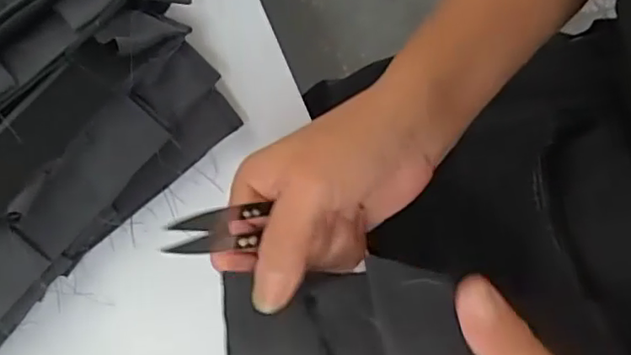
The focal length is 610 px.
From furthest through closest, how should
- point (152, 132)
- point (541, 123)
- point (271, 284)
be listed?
point (541, 123), point (152, 132), point (271, 284)

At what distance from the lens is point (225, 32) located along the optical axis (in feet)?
1.383

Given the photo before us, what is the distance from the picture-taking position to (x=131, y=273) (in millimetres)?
374

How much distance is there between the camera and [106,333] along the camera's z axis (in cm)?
36.7

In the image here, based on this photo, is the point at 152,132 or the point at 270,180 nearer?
the point at 270,180

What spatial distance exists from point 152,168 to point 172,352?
4.41 inches

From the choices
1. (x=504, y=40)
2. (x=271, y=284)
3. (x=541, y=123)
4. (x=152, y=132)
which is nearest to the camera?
(x=271, y=284)

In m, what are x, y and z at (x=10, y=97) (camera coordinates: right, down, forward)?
(-0.180, -0.047, 0.343)

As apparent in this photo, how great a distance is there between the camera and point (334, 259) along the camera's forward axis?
27.7cm

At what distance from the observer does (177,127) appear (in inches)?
14.74

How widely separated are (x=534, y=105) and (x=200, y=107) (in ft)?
0.694

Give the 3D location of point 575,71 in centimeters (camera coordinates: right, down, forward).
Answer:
(15.0, -6.2, 36.7)

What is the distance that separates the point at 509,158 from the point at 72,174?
275mm

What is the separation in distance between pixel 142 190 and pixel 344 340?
0.182 metres

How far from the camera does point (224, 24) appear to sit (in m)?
0.425

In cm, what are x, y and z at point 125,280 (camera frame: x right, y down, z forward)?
(-11.8, 6.3, 37.3)

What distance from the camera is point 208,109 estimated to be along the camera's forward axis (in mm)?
381

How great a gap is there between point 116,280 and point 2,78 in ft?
0.460

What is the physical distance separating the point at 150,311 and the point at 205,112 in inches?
5.02

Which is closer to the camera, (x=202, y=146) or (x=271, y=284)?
(x=271, y=284)

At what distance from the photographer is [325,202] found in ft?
0.814

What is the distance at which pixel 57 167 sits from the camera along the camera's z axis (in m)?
0.331
